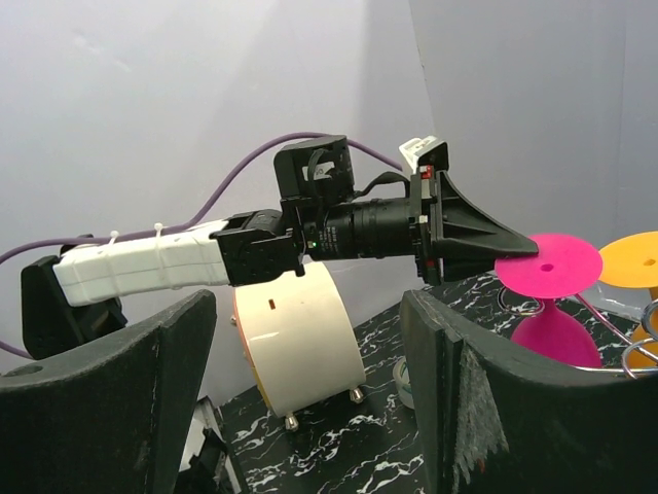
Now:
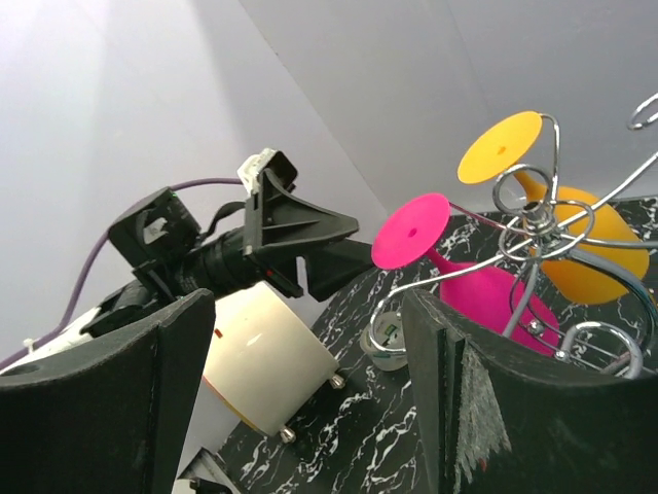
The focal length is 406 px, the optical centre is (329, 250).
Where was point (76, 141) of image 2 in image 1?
[217, 79]
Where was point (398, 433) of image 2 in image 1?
[399, 472]
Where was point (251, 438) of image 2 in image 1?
[255, 409]
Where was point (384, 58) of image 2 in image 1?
[529, 110]
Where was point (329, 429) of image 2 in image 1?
[332, 436]
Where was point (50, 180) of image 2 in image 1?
[182, 105]
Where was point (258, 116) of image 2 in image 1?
[382, 118]
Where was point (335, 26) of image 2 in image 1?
[494, 62]
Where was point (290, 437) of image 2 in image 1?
[293, 426]
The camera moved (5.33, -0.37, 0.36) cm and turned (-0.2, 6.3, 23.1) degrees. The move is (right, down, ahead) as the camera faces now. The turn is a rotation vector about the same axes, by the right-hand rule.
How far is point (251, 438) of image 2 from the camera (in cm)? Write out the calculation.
In image 1: (255, 409)
Lens distortion: small
Without the rotation = (255, 409) rotated by (0.2, -6.3, -23.1) degrees = (279, 436)
Disparity in x = 279 - 251 = 28 px
Pixels from centre = 279 - 329 = -50 px
Depth = (focal length * move right - pixels from centre * move ahead) / disparity = (406 * 5.33 - (-50) * 0.36) / 28 = (2163.98 - (-18)) / 28 = 2181.98 / 28 = 77.9 cm
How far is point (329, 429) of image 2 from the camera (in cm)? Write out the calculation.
In image 1: (332, 436)
Lens distortion: small
Without the rotation = (332, 436) rotated by (0.2, -6.3, -23.1) degrees = (361, 426)
Disparity in x = 361 - 329 = 32 px
Pixels from centre = 361 - 329 = 32 px
Depth = (focal length * move right - pixels from centre * move ahead) / disparity = (406 * 5.33 - 32 * 0.36) / 32 = (2163.98 - 11.52) / 32 = 2152.46 / 32 = 67.3 cm
